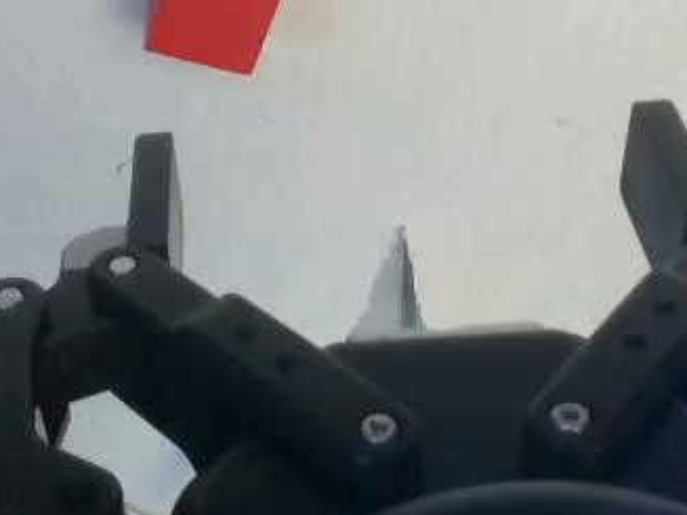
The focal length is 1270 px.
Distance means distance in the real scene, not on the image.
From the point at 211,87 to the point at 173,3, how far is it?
0.095 metres

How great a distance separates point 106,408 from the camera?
2.604 feet

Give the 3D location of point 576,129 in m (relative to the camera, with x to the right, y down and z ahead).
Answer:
(0.119, -0.065, 0.674)

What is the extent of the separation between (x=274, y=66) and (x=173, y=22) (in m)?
0.089

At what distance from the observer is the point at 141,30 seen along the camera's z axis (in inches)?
24.10

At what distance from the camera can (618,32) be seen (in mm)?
636

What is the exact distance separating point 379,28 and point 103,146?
0.504ft

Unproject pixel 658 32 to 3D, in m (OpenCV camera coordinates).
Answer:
(0.151, -0.107, 0.638)

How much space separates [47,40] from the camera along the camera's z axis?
0.612 meters

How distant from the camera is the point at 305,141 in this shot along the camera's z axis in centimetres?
66.5

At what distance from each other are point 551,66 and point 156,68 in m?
0.194

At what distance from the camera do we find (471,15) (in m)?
0.622

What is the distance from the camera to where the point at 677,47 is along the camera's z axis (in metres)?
0.645

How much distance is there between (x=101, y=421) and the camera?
0.806 m

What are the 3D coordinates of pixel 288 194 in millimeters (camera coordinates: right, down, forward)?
(-29, -34, 688)

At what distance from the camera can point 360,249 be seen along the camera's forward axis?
719 millimetres

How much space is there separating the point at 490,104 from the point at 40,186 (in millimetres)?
238
